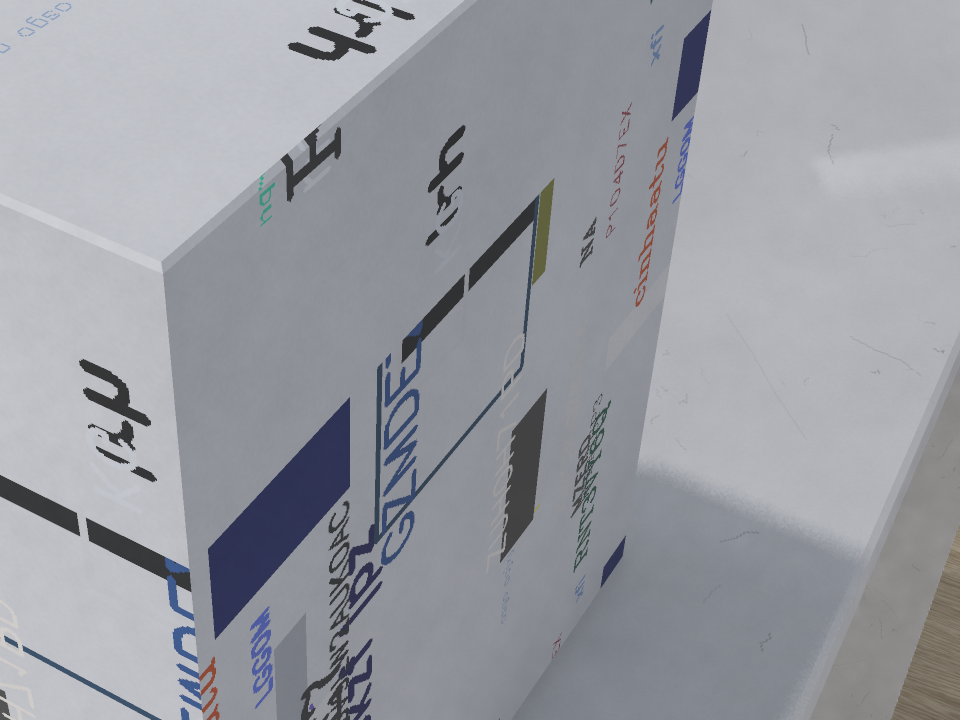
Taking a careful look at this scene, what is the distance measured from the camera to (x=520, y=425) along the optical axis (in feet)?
1.051

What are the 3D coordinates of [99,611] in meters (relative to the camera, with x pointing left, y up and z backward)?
(0.052, -0.035, -0.239)

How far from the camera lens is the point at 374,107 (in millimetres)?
219

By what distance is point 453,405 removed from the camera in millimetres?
285

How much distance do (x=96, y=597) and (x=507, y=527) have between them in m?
0.115

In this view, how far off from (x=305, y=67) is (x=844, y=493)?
0.899 ft

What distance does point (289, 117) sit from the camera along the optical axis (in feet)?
0.689

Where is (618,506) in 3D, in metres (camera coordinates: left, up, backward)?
(-0.033, -0.035, -0.411)

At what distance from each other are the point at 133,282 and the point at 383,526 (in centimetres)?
9.5

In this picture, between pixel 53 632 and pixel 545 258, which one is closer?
pixel 53 632

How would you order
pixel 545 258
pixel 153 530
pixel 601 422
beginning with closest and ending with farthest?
1. pixel 153 530
2. pixel 545 258
3. pixel 601 422

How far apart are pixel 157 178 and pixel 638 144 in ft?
0.457

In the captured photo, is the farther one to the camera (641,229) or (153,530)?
(641,229)

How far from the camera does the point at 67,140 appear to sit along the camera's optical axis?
0.669ft

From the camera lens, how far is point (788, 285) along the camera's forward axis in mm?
518

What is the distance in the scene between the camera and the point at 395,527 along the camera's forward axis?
0.282m

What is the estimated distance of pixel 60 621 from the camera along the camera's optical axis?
0.246 metres

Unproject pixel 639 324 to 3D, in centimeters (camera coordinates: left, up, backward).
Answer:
(-3.4, 0.7, -36.7)

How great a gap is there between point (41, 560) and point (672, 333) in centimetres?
28.7

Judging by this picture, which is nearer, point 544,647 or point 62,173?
point 62,173

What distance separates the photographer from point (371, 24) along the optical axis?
0.743ft

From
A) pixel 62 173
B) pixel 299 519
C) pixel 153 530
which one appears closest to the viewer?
pixel 62 173

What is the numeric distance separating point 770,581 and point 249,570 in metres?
0.222
